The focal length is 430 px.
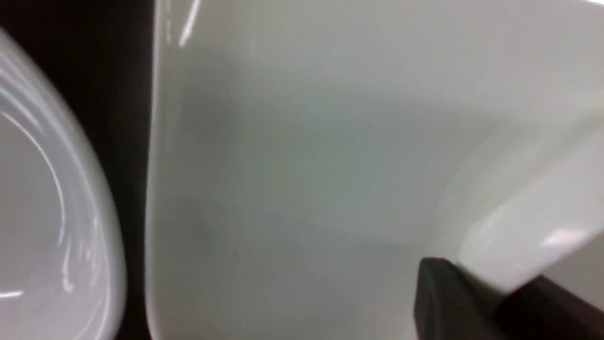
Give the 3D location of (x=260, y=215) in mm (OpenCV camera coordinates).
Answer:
(-16, 12, 134)

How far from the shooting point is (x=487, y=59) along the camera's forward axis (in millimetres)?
116

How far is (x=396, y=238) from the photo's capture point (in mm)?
131

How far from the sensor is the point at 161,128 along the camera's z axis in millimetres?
127

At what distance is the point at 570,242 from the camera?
4.78 inches

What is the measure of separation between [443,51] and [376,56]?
0.018 meters

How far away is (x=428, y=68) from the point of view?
0.118 meters

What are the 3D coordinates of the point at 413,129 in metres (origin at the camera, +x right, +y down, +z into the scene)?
(0.030, -0.014, 0.124)

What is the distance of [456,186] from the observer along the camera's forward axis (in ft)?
0.416

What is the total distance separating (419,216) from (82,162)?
0.103 m

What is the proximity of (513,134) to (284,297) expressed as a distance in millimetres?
85

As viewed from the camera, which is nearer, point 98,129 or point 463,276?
point 463,276

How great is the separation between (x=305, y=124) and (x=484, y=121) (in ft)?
0.168

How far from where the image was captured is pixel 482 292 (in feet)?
0.306

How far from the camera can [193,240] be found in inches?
5.39

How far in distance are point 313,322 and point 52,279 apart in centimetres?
8.8

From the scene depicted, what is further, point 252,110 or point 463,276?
point 252,110

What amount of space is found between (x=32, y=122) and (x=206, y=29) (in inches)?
2.41

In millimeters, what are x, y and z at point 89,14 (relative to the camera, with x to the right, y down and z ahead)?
(-61, -45, 119)

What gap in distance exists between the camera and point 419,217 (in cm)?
12.9

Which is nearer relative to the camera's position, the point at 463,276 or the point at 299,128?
the point at 463,276
